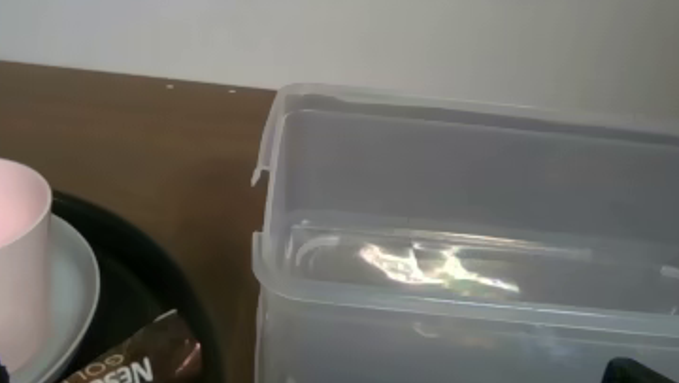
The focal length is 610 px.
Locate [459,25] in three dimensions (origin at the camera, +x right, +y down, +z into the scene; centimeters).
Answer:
(11.7, -16.4, 60.4)

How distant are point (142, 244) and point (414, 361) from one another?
17.7 cm

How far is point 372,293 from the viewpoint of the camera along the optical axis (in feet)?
0.781

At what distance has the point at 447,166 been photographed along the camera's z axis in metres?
0.408

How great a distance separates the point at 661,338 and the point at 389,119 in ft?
0.654

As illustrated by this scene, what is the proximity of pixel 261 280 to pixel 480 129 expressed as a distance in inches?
8.23

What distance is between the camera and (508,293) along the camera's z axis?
0.405 m

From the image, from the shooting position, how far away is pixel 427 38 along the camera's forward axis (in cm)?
61.0

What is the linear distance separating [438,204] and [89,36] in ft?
1.315

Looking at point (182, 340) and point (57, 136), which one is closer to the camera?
point (182, 340)

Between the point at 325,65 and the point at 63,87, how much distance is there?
261mm

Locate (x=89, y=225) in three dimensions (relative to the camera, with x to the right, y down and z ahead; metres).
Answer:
(-0.154, 0.021, 0.368)

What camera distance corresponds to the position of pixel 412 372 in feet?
0.867

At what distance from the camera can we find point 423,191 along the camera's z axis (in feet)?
1.378

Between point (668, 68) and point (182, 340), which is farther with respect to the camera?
point (668, 68)

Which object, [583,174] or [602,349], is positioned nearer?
[602,349]

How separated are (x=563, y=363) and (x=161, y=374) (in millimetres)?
179

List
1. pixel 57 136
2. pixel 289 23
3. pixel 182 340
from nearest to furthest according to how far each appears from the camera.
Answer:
pixel 182 340 < pixel 57 136 < pixel 289 23

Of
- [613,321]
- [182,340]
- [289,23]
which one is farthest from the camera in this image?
[289,23]

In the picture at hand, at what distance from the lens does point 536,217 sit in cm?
43.2

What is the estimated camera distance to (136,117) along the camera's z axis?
21.31 inches

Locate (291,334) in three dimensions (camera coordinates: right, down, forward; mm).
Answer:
(-20, 58, 252)

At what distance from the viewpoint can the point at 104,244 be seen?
1.191 feet
